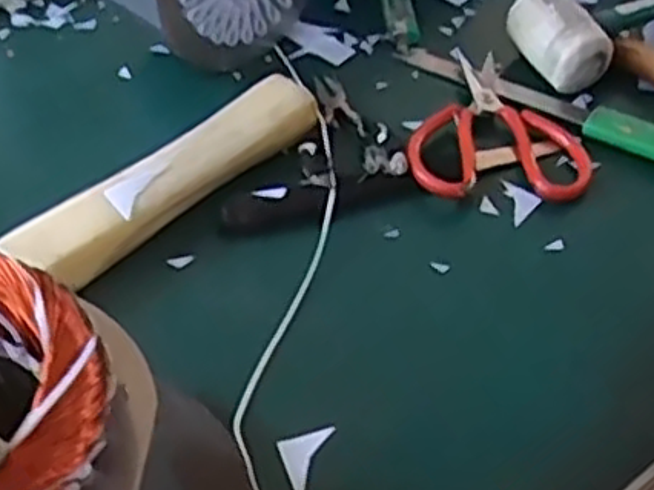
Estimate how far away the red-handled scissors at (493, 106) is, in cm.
59.8
